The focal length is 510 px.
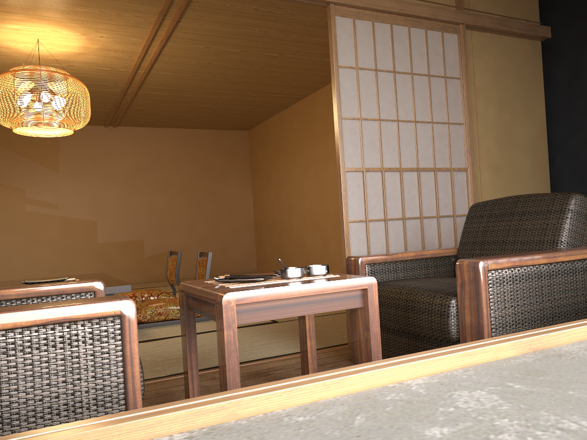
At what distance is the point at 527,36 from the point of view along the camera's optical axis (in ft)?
11.8

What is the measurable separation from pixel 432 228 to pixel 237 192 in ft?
17.2

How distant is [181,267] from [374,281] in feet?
23.1

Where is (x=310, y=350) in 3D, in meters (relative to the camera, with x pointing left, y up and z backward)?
(-0.07, -0.50, -2.10)

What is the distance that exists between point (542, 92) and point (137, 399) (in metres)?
3.58

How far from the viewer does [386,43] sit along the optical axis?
4.29 m

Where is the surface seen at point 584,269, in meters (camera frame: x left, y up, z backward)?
(-1.13, -0.15, -1.96)

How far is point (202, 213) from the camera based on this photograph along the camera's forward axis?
8577 mm

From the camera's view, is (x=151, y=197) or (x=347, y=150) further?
(x=151, y=197)

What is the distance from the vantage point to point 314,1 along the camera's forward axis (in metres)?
2.83

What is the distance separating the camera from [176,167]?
8.41 metres

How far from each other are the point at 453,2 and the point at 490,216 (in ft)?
5.41

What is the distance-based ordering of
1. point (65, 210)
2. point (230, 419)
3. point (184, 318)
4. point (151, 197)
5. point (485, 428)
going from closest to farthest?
point (485, 428)
point (230, 419)
point (184, 318)
point (65, 210)
point (151, 197)

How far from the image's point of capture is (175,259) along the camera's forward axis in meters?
5.29

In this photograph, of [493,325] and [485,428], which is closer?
[485,428]

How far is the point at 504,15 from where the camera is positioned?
11.5 ft

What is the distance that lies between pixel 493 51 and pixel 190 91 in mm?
3974

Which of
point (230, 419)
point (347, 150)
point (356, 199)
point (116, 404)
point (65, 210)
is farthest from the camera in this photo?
point (65, 210)

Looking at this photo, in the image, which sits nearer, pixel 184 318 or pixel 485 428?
pixel 485 428

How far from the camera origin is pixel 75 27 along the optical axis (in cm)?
430

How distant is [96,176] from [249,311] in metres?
7.07

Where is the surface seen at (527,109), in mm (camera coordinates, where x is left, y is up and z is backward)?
(-1661, 861, -3614)

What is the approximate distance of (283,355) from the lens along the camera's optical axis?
9.01 ft
